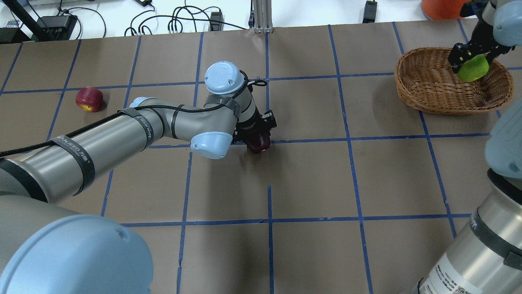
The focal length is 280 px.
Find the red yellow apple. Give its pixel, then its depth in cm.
(89, 99), 91.0 cm
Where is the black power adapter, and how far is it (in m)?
(214, 26), 1.169 m
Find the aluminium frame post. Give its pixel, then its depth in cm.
(262, 9), 97.2 cm
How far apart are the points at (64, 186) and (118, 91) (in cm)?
72.7
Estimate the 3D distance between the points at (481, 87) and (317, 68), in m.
0.52
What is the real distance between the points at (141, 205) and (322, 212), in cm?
51.8
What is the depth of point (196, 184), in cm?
83.9
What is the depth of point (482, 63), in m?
0.77
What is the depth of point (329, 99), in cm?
93.9
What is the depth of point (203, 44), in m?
1.06
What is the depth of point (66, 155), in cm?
36.9
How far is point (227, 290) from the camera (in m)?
0.72
